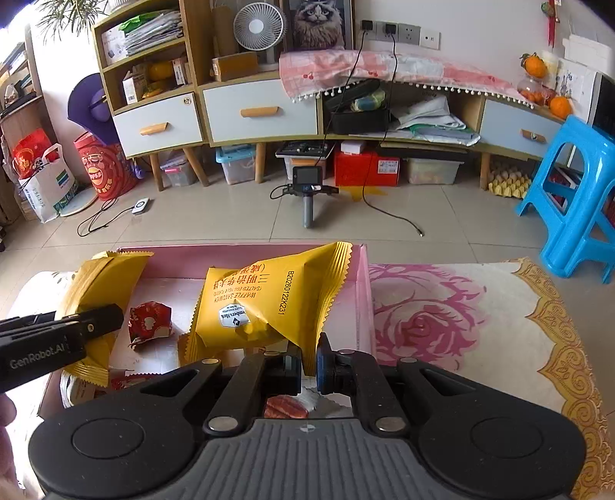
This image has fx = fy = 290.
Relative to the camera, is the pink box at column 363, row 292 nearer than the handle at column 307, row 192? Yep.
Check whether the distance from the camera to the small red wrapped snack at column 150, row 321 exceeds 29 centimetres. Nope.
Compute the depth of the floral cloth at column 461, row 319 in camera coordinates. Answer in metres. Approximately 0.227 metres.
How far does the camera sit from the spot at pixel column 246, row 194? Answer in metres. Approximately 0.988 metres.
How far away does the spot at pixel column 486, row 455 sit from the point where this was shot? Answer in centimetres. Approximately 3.9 centimetres.
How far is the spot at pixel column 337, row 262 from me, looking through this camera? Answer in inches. Approximately 5.7 inches.
